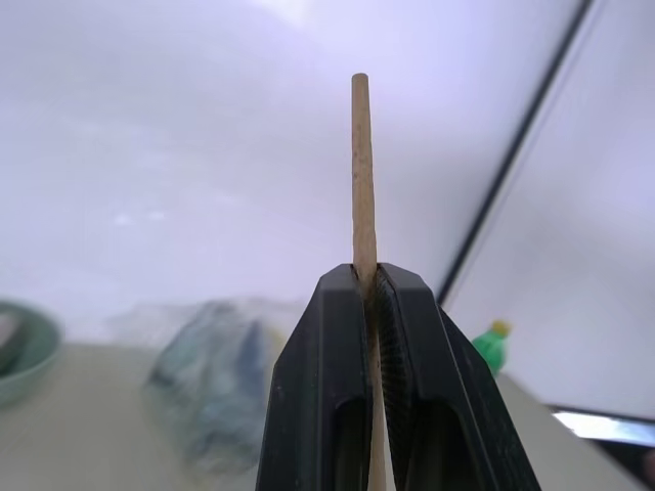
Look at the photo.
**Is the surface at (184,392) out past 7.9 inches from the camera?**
yes

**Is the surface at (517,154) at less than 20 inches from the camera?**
no

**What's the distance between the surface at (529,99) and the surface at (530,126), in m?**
about 0.058 metres

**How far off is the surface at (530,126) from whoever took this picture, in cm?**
about 90.2 centimetres

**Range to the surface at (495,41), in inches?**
about 31.8 inches

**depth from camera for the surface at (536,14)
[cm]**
about 81.6 centimetres

